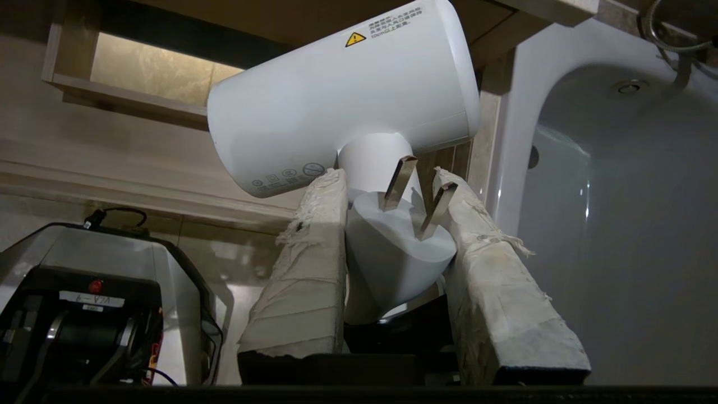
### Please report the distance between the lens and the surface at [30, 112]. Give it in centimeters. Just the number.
70.6

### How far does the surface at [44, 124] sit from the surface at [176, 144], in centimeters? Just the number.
24.3

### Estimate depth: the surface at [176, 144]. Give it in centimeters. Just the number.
78.3

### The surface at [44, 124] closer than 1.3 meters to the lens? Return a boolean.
true

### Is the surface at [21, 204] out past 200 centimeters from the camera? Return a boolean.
false

